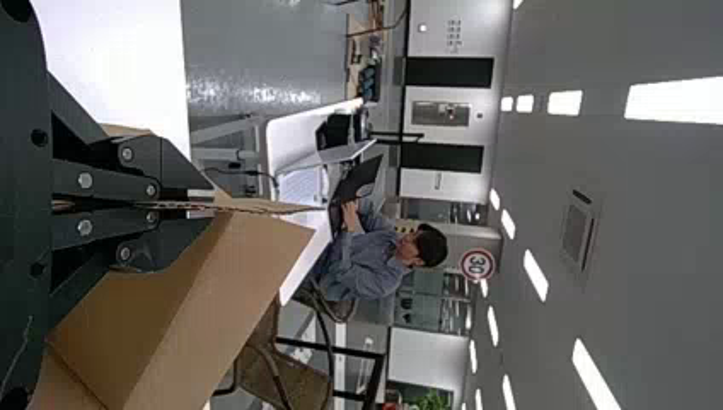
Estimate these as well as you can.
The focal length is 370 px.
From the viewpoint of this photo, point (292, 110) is 2.99 meters away.
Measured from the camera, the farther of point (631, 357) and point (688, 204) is point (631, 357).
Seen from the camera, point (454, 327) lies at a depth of 11.10 meters.
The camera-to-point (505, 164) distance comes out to 7.95 meters.
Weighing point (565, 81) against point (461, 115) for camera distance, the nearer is point (565, 81).
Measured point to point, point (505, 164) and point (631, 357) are 5.68 meters apart.
